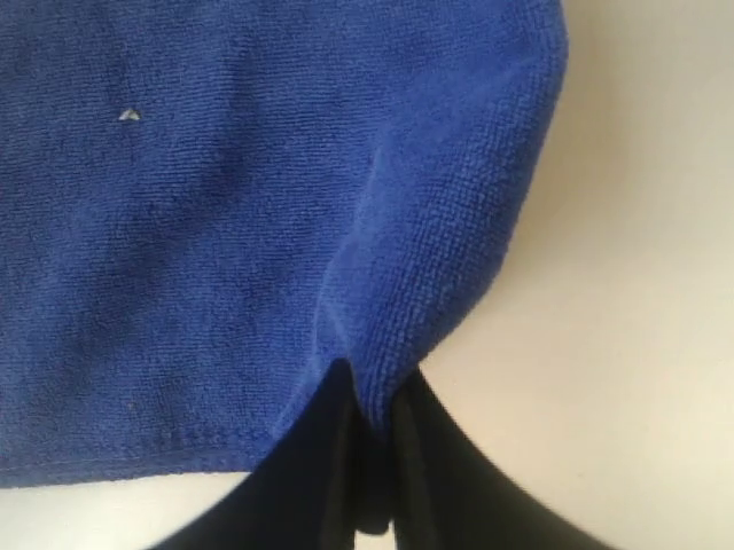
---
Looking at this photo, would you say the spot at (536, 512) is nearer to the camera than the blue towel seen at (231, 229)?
Yep

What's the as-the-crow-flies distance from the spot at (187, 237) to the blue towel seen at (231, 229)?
0.014 metres

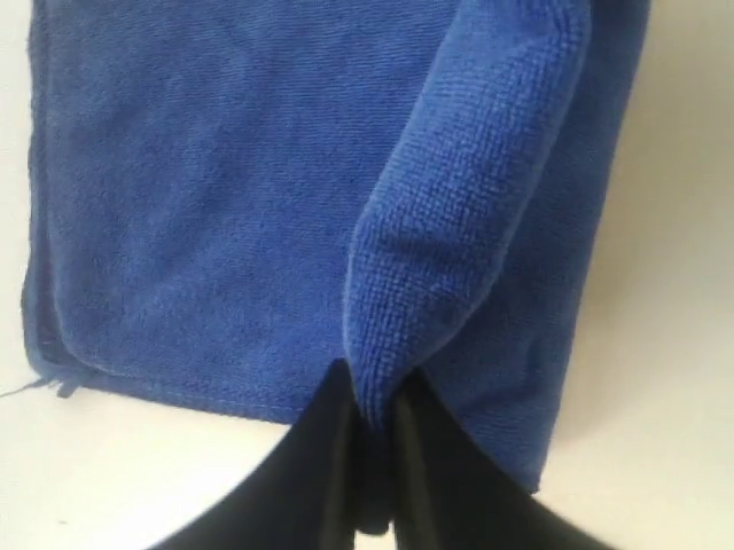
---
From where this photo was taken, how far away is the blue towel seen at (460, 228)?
0.108 metres

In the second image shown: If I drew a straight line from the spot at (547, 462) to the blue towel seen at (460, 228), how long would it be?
0.108 metres

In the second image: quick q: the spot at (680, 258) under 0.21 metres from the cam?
Yep

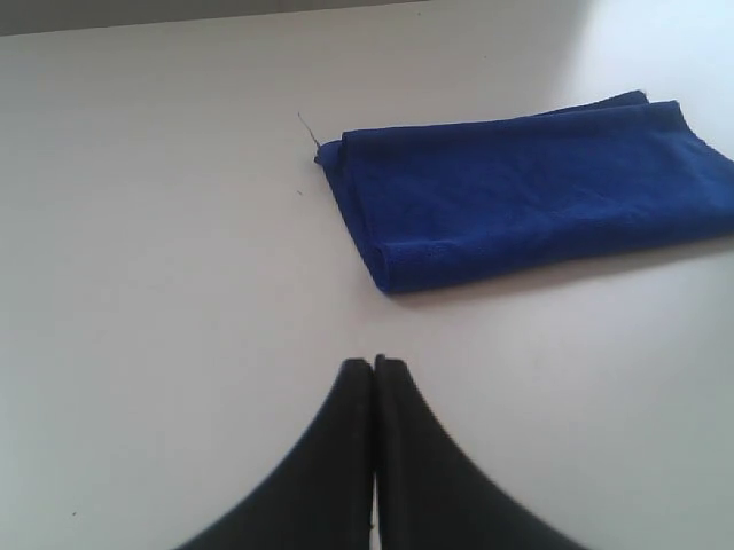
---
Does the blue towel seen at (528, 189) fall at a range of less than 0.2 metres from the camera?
Nope

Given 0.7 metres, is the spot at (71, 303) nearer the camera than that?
Yep

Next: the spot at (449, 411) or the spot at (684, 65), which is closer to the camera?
The spot at (449, 411)

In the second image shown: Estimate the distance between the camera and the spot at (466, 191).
0.109 metres

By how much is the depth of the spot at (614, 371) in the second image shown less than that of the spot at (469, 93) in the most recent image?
0.360 metres

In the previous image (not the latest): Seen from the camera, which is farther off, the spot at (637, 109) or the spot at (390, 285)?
The spot at (637, 109)

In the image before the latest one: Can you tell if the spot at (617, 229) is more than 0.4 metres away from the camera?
Nope

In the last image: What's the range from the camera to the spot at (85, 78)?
0.521 metres

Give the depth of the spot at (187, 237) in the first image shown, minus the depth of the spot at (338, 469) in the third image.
0.097 metres

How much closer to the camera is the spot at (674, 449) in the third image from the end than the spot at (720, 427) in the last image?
0.117 metres

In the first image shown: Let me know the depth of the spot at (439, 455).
0.080 metres

